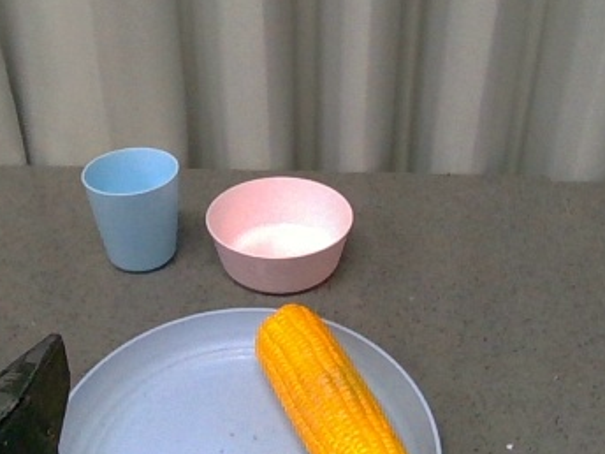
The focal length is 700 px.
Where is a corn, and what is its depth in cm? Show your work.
Location: (347, 433)
Edges: (304, 442), (376, 397)
Size in the image = sqrt((376 - 304)**2 + (442 - 397)**2) = 85 px
True size ~ 4.8 cm
Distance from the camera = focal length * true size / size in the image = 700 * 4.8 / 85 = 39.5 cm
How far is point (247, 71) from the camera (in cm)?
69.2
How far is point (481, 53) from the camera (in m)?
0.667
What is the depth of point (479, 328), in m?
0.518
